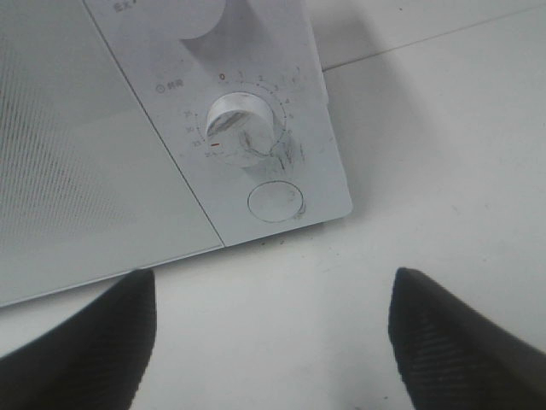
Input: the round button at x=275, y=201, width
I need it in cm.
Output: 3.5 cm
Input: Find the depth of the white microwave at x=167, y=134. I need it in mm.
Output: 237 mm
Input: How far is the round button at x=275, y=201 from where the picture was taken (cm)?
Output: 27.0 cm
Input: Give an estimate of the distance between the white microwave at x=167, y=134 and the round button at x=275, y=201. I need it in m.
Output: 0.079 m
